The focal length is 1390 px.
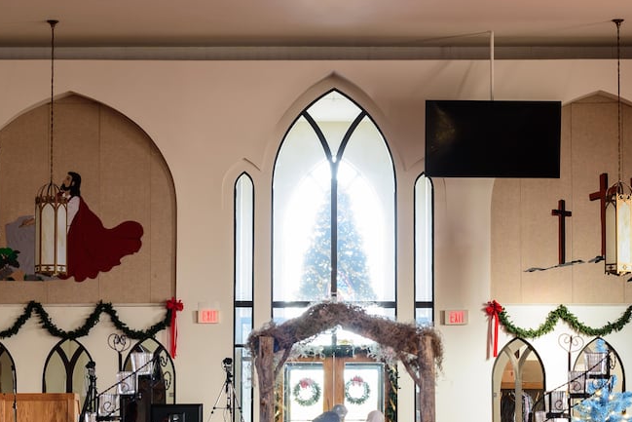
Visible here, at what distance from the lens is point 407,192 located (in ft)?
53.1

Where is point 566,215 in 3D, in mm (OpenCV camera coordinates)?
(2914, 58, 16133)

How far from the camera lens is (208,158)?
16166 millimetres

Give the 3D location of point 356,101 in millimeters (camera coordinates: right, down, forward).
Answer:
(481, -1279, 16371)

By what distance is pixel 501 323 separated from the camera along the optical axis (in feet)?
52.2

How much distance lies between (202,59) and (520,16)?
3.80 meters

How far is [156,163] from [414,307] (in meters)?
3.47

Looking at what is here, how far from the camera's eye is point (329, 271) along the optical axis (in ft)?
53.9

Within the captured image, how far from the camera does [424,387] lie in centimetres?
513

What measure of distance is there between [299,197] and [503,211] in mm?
2428

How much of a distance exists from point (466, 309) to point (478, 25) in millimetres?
3231

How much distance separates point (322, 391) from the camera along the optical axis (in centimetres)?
1623

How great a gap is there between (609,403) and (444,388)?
389 inches

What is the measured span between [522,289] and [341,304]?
36.7ft

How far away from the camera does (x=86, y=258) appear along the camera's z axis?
639 inches

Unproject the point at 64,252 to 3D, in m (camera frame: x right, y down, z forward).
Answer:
(-2.60, 0.44, 14.38)

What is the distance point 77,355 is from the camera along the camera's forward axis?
1596 cm

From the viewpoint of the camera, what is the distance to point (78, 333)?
15974mm
